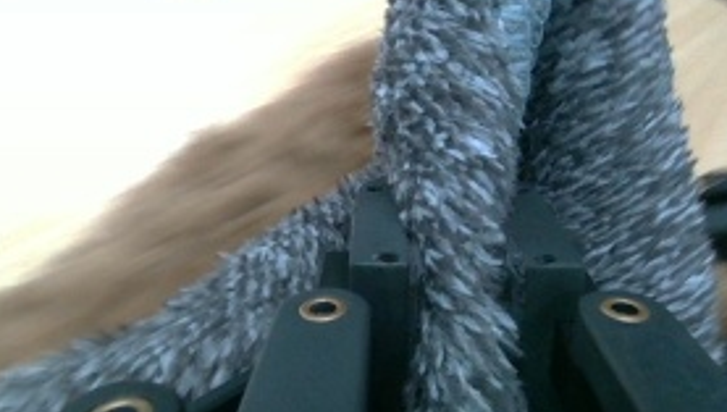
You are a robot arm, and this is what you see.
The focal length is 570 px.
**Question:** Is the grey cloth at x=468, y=116 further back in the scene than pixel x=342, y=360?
**Answer:** Yes

**Question:** What's the camera's distance to pixel x=641, y=35? Reply in plain English.
**Answer:** 13.1 centimetres from the camera.

**Question:** Let me know the depth of pixel x=171, y=190. Reply in plain English.
**Answer:** It's roughly 26.7 centimetres from the lens.

